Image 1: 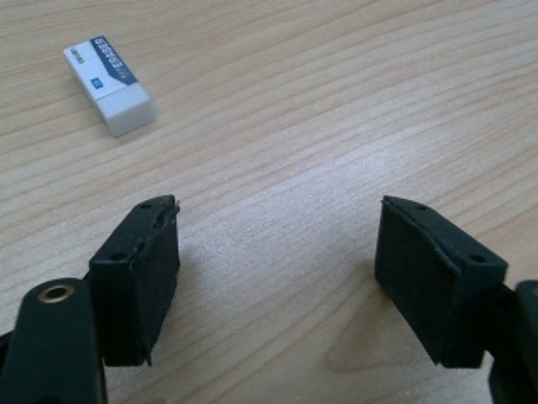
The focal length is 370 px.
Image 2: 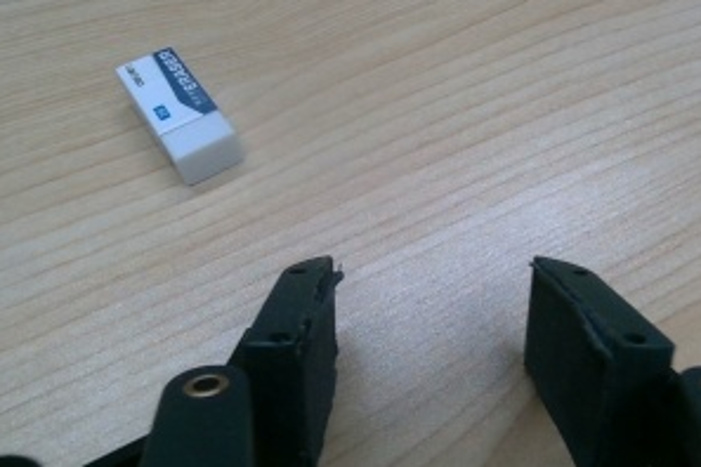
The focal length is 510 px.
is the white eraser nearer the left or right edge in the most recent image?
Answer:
Left
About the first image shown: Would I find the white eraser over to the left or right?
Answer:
Left
